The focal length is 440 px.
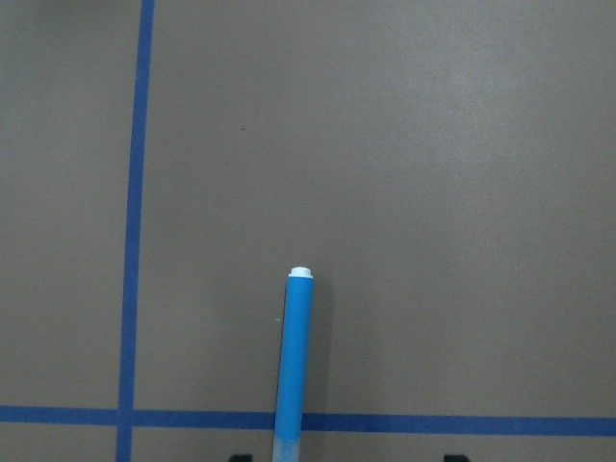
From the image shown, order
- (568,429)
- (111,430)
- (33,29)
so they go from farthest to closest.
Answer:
(33,29) → (111,430) → (568,429)

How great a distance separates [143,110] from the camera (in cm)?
31.5

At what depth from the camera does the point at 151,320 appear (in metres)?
0.291

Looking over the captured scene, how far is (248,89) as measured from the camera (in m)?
0.307

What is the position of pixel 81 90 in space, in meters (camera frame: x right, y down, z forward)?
(-0.166, -0.101, 0.324)

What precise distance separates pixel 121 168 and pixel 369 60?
0.610 ft

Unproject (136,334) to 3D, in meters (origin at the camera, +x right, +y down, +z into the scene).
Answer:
(-0.113, 0.069, 0.291)

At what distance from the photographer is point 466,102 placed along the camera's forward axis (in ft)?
0.939

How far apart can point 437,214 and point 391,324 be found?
75 millimetres

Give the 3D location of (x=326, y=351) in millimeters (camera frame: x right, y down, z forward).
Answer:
(11, 75, 274)

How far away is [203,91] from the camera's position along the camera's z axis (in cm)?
31.1

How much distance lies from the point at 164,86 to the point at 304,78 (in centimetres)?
10.1

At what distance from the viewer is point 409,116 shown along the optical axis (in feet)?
0.950

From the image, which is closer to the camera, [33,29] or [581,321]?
[581,321]

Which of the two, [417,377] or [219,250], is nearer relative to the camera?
[417,377]

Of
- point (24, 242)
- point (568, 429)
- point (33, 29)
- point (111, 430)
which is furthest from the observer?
point (33, 29)

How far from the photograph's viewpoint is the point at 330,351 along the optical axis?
0.274 meters

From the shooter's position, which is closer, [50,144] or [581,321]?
[581,321]

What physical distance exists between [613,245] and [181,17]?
324mm

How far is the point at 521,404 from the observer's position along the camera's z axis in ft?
0.840

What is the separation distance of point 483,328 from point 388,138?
132 millimetres

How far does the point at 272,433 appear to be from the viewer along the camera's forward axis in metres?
0.270

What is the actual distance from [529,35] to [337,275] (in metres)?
0.200
